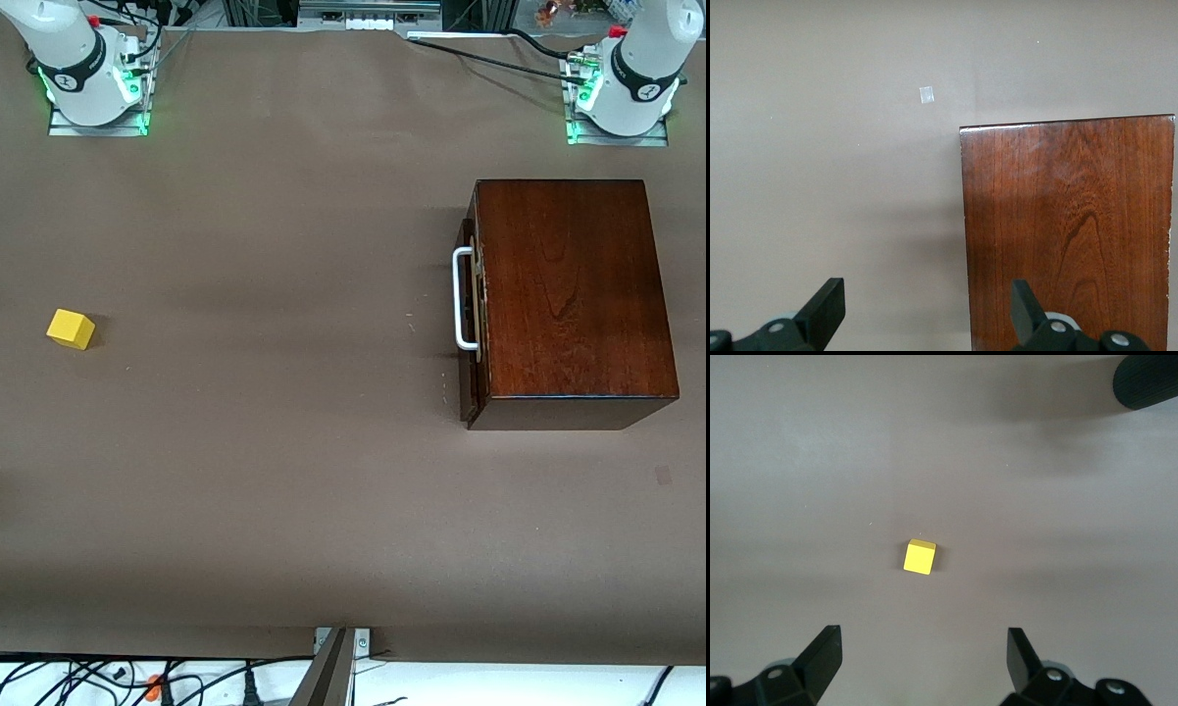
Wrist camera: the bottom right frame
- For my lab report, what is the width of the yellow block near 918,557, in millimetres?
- 53 mm
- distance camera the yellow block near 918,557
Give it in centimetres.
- 51.4 cm
